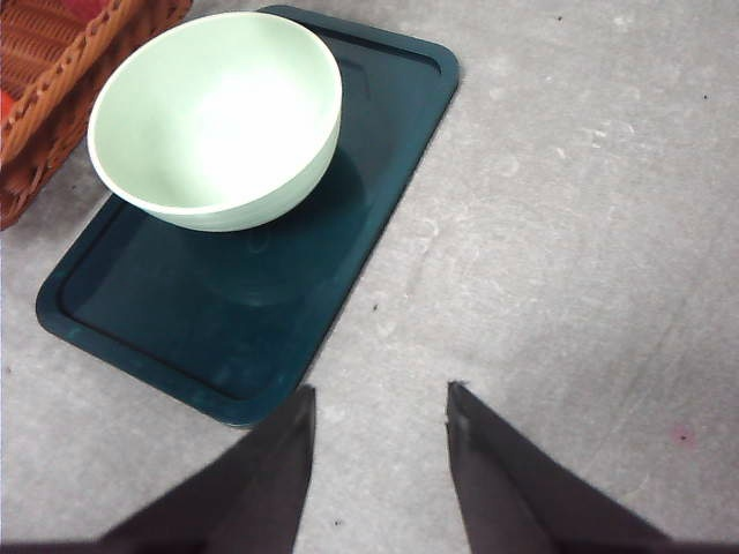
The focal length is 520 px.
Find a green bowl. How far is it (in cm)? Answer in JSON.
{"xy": [214, 129], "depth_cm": 32.3}
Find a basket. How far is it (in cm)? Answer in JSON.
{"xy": [60, 60], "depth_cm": 28.8}
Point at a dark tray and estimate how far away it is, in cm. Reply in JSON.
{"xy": [219, 317], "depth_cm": 28.6}
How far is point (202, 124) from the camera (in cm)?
32.0
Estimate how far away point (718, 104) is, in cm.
31.5
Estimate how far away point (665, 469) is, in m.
0.238
